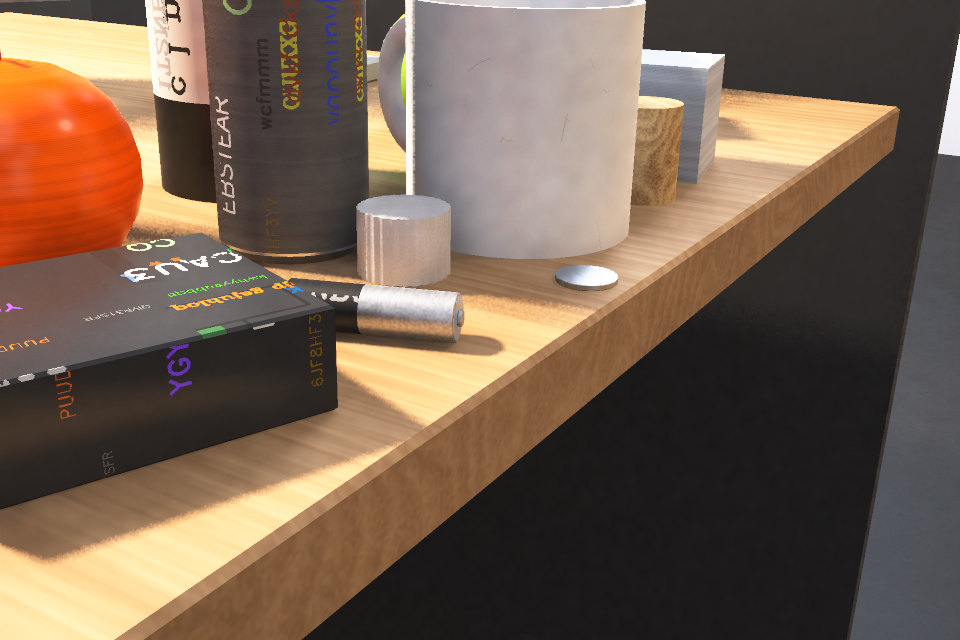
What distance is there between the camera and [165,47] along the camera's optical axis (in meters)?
0.42

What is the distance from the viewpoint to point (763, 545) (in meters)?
0.96

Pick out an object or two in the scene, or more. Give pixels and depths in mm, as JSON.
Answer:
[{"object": "cap", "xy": [403, 240], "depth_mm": 336}, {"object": "mug", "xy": [519, 119], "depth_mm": 353}]

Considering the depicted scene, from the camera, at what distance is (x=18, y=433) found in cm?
20.9

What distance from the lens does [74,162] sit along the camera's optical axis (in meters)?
0.30

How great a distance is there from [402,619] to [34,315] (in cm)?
98.7

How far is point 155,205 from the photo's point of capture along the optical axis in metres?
0.42

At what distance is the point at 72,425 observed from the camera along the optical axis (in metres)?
0.22

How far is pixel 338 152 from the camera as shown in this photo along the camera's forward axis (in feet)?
1.15

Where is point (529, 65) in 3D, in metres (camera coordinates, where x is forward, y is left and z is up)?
(0.347, -0.016, 0.083)

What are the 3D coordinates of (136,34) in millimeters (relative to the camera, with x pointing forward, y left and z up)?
(953, 309, 257)

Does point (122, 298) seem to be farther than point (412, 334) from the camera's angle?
No

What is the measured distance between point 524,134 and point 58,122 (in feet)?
0.48

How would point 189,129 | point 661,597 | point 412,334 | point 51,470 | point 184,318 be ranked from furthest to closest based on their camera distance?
point 661,597 → point 189,129 → point 412,334 → point 184,318 → point 51,470

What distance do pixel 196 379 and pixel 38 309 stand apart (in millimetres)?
43

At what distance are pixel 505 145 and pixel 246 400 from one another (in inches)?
6.01

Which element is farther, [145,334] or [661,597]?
[661,597]

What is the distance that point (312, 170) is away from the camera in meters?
0.35
